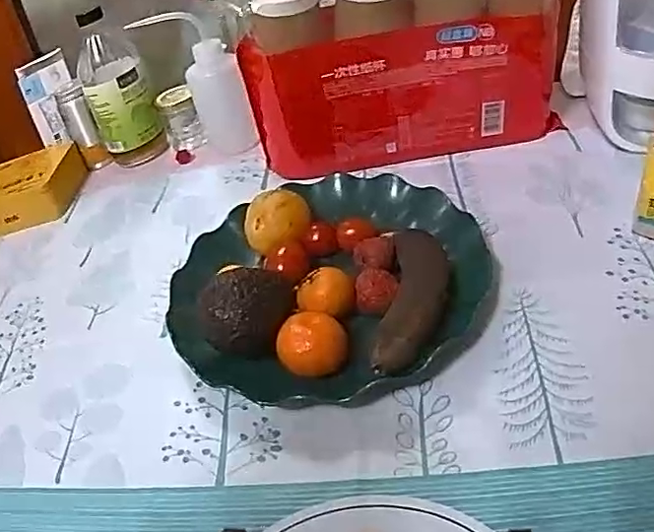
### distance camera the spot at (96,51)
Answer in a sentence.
As far as I can tell, the spot at (96,51) is 60.8 cm from the camera.

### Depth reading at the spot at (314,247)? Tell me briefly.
The spot at (314,247) sits 46.9 cm from the camera.

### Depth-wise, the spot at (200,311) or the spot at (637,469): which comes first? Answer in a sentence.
Weighing the spot at (200,311) against the spot at (637,469) for camera distance, the nearer is the spot at (637,469).

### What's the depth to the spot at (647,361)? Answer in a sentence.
Seen from the camera, the spot at (647,361) lies at a depth of 35.6 cm.

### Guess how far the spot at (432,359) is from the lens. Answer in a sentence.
The distance between the camera and the spot at (432,359) comes out to 38.9 cm.

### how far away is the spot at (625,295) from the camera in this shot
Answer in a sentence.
The image puts the spot at (625,295) at a depth of 40.3 cm.

